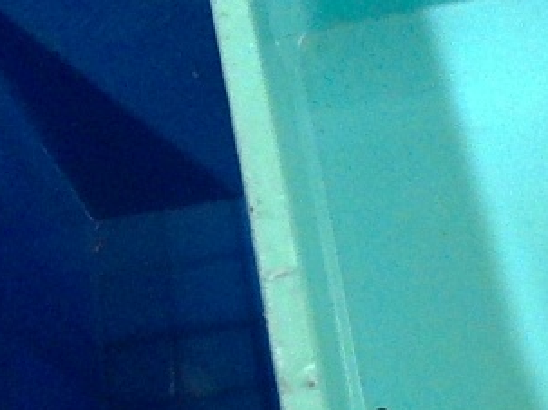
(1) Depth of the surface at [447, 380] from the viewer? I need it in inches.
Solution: Around 6.0 in.
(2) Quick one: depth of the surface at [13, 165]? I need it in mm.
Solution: Around 253 mm.
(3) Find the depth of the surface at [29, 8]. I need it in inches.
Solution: Around 8.7 in.
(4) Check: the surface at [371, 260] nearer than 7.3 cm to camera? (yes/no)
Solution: No.
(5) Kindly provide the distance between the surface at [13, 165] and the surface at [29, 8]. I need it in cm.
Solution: Around 5.7 cm.
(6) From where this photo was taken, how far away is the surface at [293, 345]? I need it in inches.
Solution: Around 2.7 in.
